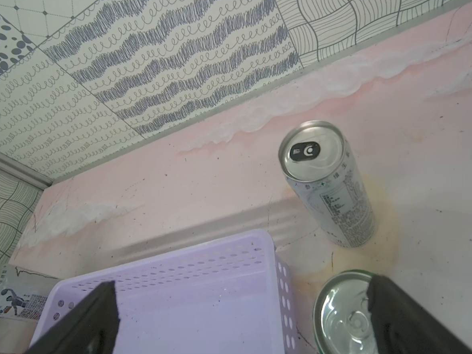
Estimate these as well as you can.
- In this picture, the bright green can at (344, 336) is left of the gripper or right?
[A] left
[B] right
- [B] right
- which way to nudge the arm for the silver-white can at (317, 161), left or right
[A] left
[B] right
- [B] right
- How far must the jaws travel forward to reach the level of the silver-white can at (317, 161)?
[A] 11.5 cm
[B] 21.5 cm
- [A] 11.5 cm
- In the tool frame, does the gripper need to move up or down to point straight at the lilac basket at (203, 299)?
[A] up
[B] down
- [B] down
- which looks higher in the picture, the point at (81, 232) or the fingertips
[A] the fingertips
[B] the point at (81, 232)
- [B] the point at (81, 232)
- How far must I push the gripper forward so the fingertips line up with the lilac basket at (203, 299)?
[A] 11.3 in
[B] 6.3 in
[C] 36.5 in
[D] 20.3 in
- [B] 6.3 in
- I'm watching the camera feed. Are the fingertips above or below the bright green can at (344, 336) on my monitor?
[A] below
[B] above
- [B] above
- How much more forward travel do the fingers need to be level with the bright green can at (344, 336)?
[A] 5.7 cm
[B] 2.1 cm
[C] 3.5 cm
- [C] 3.5 cm
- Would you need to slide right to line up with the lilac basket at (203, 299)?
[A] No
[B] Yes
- [A] No
